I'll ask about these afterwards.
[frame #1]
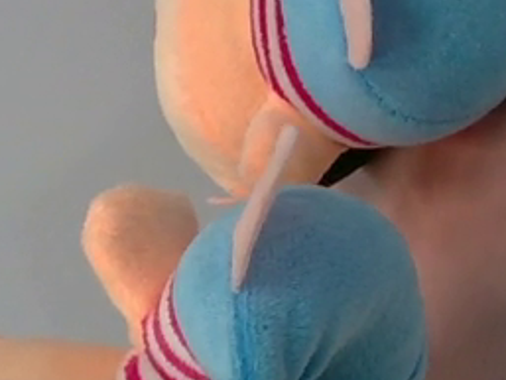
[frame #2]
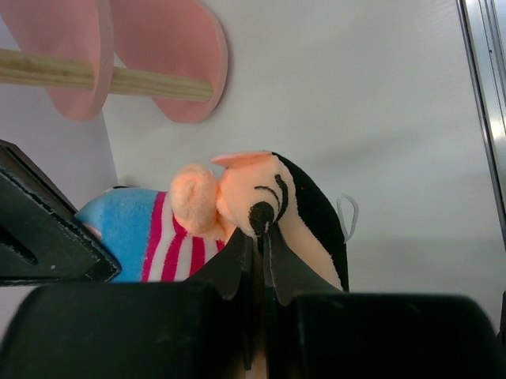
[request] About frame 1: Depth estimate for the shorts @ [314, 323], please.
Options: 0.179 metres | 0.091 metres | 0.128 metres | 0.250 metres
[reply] 0.128 metres
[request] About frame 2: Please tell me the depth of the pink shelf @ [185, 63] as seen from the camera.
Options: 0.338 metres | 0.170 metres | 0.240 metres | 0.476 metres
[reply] 0.476 metres
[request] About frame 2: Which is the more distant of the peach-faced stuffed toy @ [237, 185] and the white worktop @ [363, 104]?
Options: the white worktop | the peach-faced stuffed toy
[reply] the white worktop
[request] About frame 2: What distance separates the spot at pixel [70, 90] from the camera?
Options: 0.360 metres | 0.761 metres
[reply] 0.360 metres
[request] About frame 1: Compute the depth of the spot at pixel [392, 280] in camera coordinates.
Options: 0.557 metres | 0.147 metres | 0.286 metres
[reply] 0.147 metres
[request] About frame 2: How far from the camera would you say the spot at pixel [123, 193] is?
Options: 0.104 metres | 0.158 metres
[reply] 0.158 metres
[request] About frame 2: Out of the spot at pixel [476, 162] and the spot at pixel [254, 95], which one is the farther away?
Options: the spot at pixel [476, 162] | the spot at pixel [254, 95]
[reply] the spot at pixel [254, 95]
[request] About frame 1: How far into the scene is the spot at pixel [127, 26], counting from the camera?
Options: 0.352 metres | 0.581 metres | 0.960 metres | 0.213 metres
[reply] 0.581 metres
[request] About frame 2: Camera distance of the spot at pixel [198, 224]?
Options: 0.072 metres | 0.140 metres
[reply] 0.140 metres
